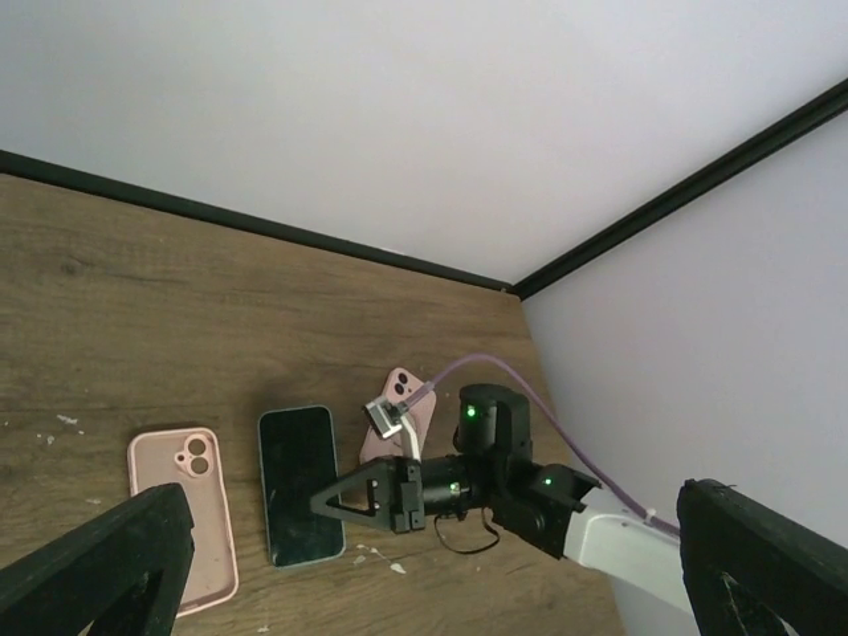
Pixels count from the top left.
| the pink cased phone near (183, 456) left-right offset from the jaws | Left by 22.6 cm |
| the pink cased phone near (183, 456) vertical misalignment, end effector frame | Down by 23.9 cm |
